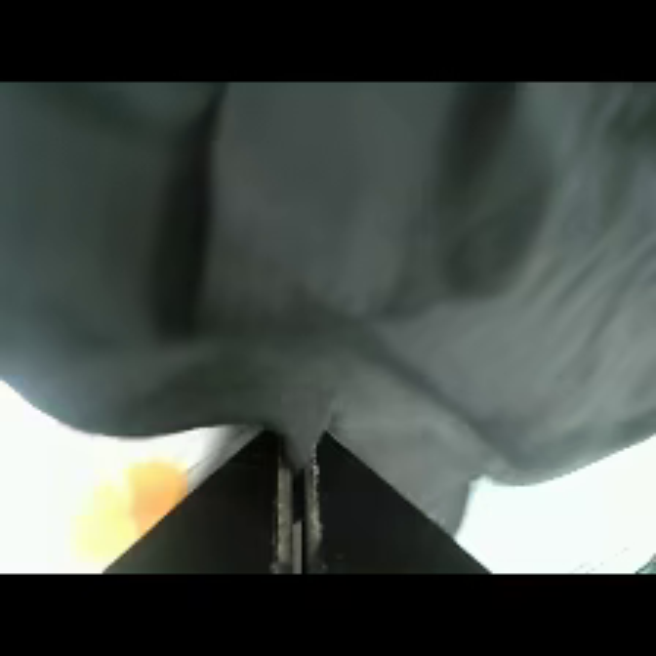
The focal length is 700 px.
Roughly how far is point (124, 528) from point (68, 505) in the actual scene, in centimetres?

2.5 centimeters.

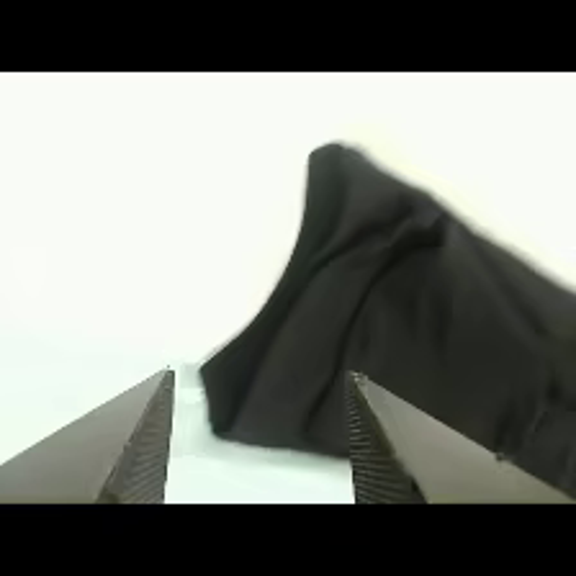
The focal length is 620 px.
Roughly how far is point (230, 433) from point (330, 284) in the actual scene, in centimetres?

11.1 centimeters.

